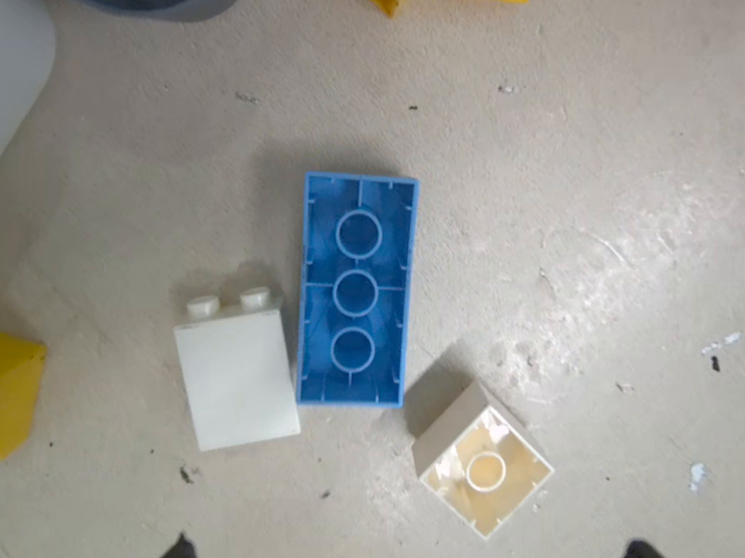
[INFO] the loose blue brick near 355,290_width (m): 0.03
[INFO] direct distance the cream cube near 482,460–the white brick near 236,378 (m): 0.08
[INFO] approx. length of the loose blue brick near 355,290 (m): 0.06
